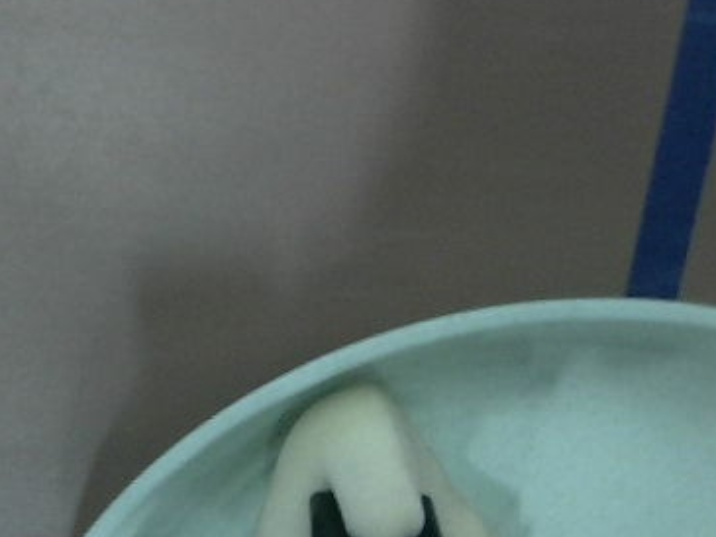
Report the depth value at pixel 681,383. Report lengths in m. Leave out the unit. 0.167
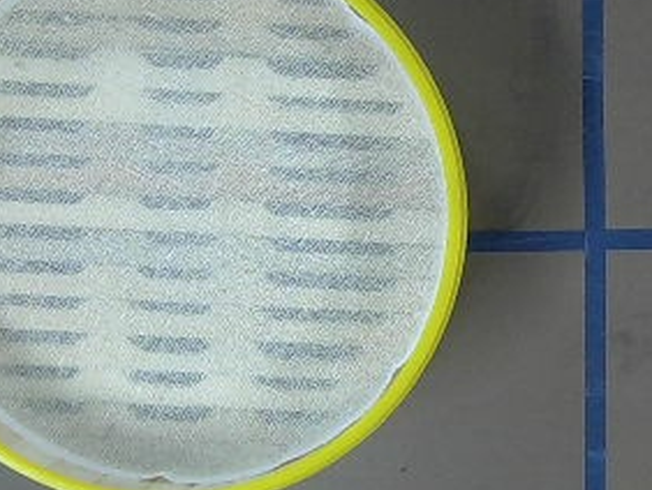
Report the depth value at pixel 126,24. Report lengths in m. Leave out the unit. 0.423
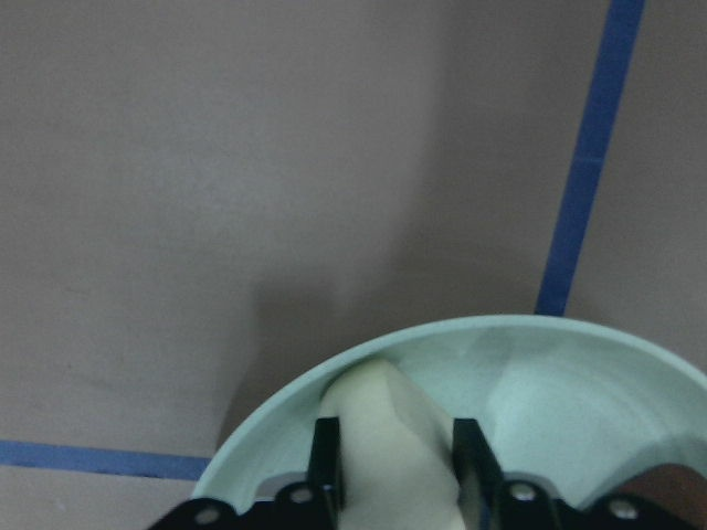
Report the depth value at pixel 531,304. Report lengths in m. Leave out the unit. 0.165
